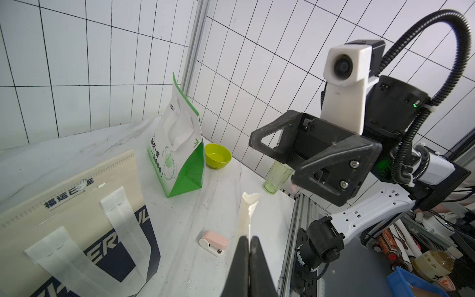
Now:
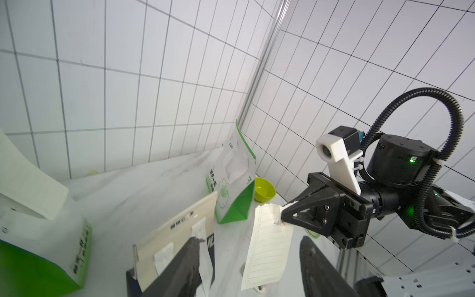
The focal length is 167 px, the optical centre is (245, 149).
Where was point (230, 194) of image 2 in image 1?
[176, 162]
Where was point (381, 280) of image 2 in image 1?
[330, 218]
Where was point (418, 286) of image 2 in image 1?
[358, 216]
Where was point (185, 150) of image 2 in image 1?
[116, 120]
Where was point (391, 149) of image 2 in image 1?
moved
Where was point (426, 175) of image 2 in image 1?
moved
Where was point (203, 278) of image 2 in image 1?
[137, 260]
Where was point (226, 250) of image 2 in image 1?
[179, 223]
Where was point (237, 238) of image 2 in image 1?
[191, 208]
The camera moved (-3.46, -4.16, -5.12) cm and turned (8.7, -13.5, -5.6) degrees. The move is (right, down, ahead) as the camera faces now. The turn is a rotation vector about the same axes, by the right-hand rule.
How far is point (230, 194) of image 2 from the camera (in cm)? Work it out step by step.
Same point in image 1: (176, 162)
Lens distortion: small
Corrected for the turn = (176, 162) rotated by (-8.7, 13.5, 5.6) degrees = (216, 182)
Disparity in x = 216 − 230 = -14 px
Pixels from centre = 216 − 245 = -29 px
Depth = (focal length × move right − pixels from centre × move ahead) ÷ disparity = (167 × (-3.46) − (-29) × (-5.12)) ÷ (-14) = (-577.82 − 148.48) ÷ (-14) = -726.3 ÷ (-14) = 51.9 cm
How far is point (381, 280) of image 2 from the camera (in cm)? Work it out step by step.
Same point in image 1: (330, 218)
Lens distortion: small, but non-square pixels can throw off triangulation
Depth ≈ 40.4 cm
